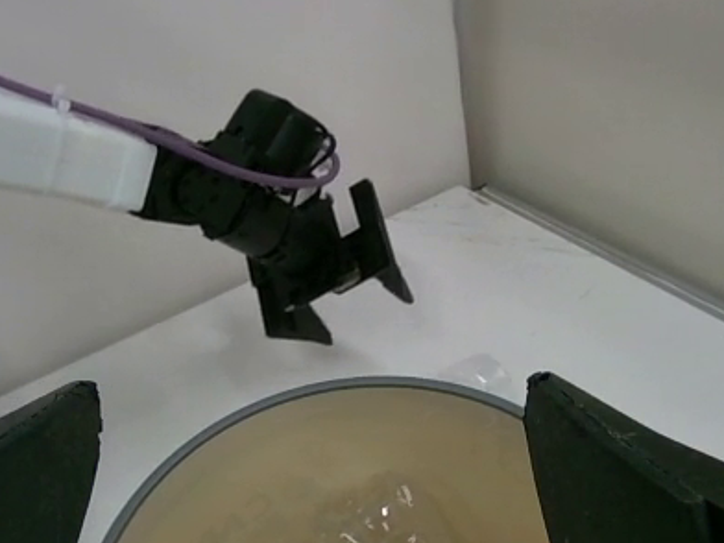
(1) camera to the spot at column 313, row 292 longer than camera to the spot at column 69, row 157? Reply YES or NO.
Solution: YES
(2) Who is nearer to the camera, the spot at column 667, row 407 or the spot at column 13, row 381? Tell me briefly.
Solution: The spot at column 667, row 407 is closest.
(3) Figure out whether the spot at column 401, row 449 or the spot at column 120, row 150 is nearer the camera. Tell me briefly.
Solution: Pretty sure it's the spot at column 401, row 449.
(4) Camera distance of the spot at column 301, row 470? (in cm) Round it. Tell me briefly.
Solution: Roughly 40 centimetres.
